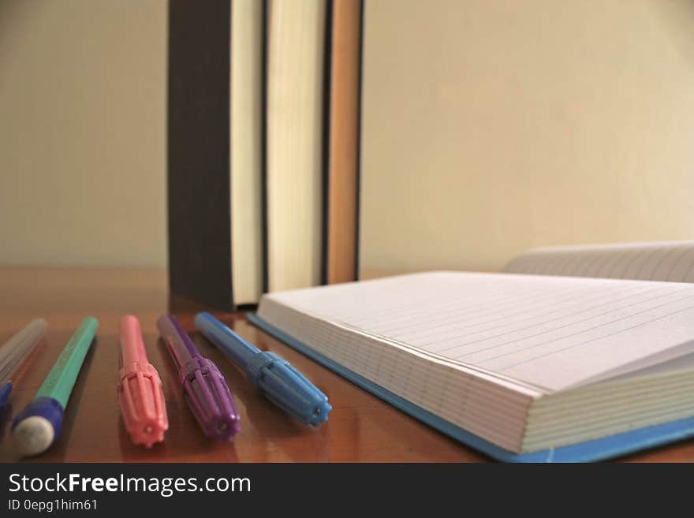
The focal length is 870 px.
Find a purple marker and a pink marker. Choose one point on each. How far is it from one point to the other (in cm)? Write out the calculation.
Purple marker: pixel (201, 382), depth ~ 29.6 cm
Pink marker: pixel (140, 389), depth ~ 27.5 cm
Gap in the image plane ~ 1.6 cm
Depth gap = 29.6 - 27.5 = 2.1 cm
Straight-line distance = sqrt(gap in the image plane**2 + depth gap**2) = sqrt(1.6**2 + 2.1**2) = 2.6 cm
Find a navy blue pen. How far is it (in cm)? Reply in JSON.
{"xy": [269, 373], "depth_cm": 31.8}
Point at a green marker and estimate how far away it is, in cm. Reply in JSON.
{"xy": [53, 394], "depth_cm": 27.8}
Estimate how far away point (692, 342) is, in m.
0.281
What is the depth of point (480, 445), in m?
0.266
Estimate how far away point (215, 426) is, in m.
0.273
